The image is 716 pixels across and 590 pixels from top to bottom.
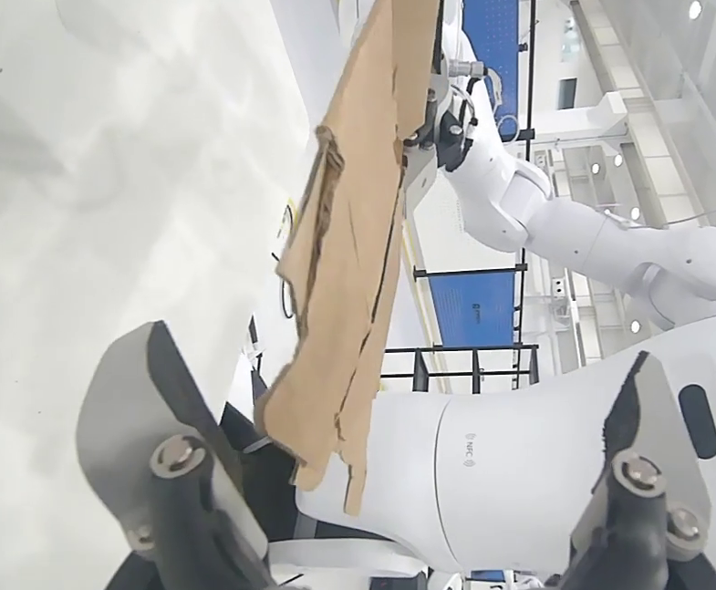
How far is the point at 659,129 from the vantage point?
199.60 inches

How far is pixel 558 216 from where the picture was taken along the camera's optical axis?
552 mm

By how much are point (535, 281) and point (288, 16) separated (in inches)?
161.93

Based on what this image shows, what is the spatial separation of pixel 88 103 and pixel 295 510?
549 mm

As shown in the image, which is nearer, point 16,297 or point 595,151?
point 16,297

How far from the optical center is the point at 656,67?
17.246 ft

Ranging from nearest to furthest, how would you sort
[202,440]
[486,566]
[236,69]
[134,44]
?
[202,440]
[134,44]
[486,566]
[236,69]

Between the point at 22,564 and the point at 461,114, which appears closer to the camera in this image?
the point at 22,564

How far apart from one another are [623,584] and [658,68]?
703.7cm

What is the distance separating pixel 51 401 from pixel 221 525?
25.4 cm

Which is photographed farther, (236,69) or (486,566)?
(236,69)

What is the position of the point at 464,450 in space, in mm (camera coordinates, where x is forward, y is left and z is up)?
(459, -117, -172)

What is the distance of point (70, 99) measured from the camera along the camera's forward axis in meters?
0.30

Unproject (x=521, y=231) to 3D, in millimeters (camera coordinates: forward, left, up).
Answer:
(560, -213, 85)

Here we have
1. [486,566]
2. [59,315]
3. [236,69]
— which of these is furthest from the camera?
[236,69]

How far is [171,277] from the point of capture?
386 millimetres

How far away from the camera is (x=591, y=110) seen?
567.6cm

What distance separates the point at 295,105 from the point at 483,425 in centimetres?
51.4

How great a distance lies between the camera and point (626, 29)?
18.630 feet

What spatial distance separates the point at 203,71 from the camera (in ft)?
1.48

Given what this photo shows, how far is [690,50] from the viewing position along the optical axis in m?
4.73

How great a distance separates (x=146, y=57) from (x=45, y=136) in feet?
0.42

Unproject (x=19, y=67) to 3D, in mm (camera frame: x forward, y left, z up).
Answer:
(271, 191, 129)
